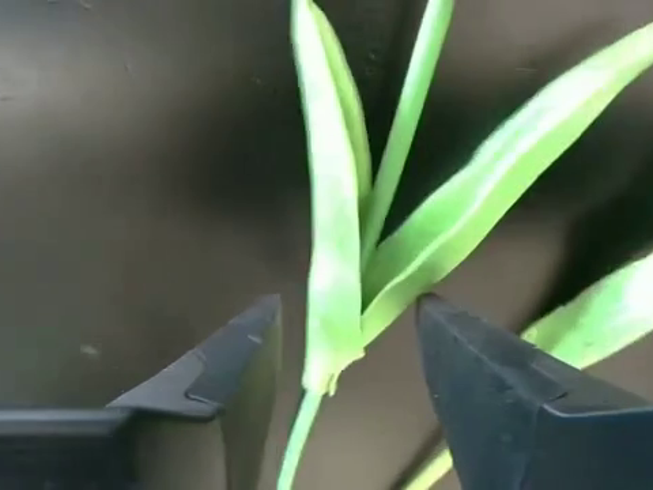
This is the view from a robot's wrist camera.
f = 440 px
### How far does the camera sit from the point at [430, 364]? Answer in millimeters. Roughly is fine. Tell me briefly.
I'd say 97 millimetres.

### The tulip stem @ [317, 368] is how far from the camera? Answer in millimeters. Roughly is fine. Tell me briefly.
I'd say 100 millimetres.

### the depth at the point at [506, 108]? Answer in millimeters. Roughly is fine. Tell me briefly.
Close to 99 millimetres.

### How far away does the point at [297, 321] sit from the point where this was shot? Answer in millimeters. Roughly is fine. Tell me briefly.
Estimated at 130 millimetres.

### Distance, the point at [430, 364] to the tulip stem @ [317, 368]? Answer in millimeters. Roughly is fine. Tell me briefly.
25 millimetres or so.

